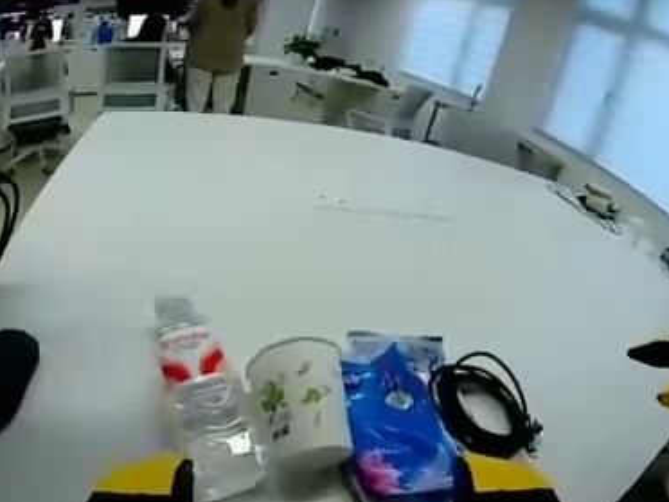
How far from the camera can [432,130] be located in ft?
10.452

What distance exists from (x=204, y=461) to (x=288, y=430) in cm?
6.1

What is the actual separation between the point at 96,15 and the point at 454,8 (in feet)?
11.350

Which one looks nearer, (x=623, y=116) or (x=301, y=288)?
(x=301, y=288)

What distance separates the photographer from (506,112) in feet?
9.532

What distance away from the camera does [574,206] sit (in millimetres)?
1344

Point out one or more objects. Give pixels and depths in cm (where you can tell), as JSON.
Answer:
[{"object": "clear water bottle", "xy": [202, 402]}, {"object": "coiled black cable", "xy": [486, 405]}, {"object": "white paper cup", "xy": [303, 398], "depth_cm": 22.5}, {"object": "white table", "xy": [331, 209], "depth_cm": 62.0}]

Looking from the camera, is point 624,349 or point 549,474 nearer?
point 549,474

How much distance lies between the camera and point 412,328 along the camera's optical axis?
408 millimetres

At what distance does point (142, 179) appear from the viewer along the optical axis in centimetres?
56.8

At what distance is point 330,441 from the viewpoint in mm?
210

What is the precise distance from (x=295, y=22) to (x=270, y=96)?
11.132 ft

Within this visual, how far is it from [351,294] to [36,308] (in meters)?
0.344

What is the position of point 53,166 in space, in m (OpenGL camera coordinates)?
(-1.935, 0.656, -2.072)

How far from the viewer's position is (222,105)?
8.724 feet

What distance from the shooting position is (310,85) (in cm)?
327.0

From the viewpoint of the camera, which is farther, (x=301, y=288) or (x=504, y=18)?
(x=504, y=18)

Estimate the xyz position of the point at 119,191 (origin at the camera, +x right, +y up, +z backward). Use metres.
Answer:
(-0.329, 0.100, -0.517)
